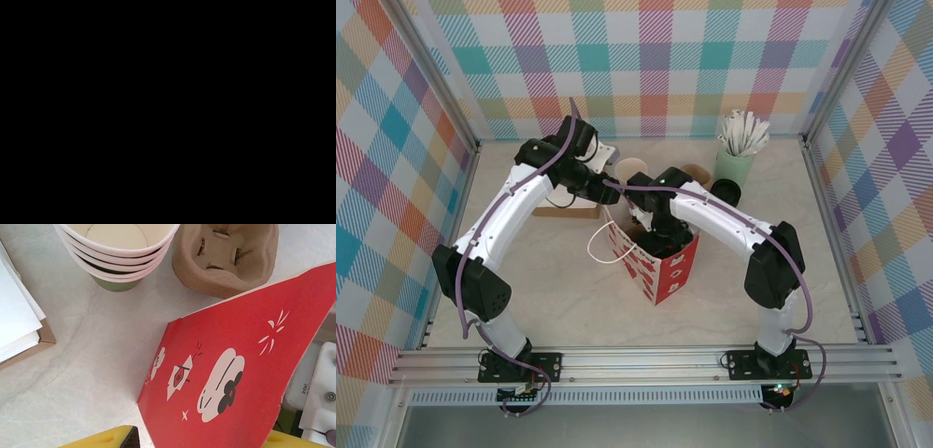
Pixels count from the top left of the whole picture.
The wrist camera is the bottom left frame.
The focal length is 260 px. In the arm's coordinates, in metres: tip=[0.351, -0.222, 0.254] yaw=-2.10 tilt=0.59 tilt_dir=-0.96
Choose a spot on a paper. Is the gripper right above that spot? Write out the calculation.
Paper: at (4, 321)
Spot straight below the gripper: (135, 384)
Offset right in the image: about -0.121 m
Offset up in the image: about 0.065 m
Image right, in the arm's axes = (cos(yaw), sin(yaw)) = (cos(-2.10), sin(-2.10)) = (-0.505, -0.863)
Image up, in the arm's axes = (-sin(yaw), cos(yaw)) = (0.863, -0.505)
Move = offset right * image right + offset up * image up = -0.121 * (-0.505, -0.863) + 0.065 * (0.863, -0.505) = (0.117, 0.072) m
New position = tip + move = (0.351, -0.222) + (0.117, 0.072) = (0.468, -0.150) m
Length of the move = sqrt(0.117^2 + 0.072^2) = 0.137 m
Lined up (within 0.02 m)? 0.137 >= 0.02, so no
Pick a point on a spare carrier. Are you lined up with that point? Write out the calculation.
Spare carrier: at (227, 238)
Spot straight below the gripper: (135, 384)
Offset right in the image: about 0.100 m
Offset up in the image: about 0.173 m
Image right, in the arm's axes = (cos(yaw), sin(yaw)) = (cos(-2.10), sin(-2.10)) = (-0.505, -0.863)
Image up, in the arm's axes = (-sin(yaw), cos(yaw)) = (0.863, -0.505)
Move = offset right * image right + offset up * image up = 0.100 * (-0.505, -0.863) + 0.173 * (0.863, -0.505) = (0.099, -0.174) m
New position = tip + move = (0.351, -0.222) + (0.099, -0.174) = (0.450, -0.396) m
Length of the move = sqrt(0.099^2 + (-0.174)^2) = 0.200 m
Lined up (within 0.02 m)? 0.200 >= 0.02, so no
